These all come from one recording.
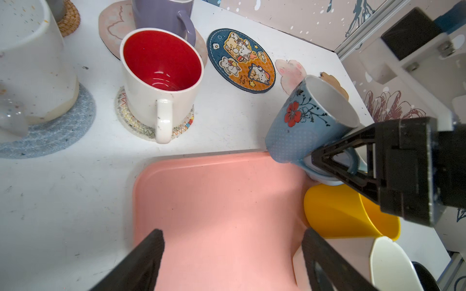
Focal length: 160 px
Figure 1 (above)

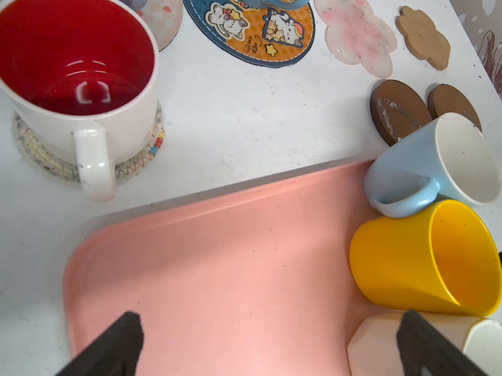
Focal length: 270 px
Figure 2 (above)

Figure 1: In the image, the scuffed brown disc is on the left.
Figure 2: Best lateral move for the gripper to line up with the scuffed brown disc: right.
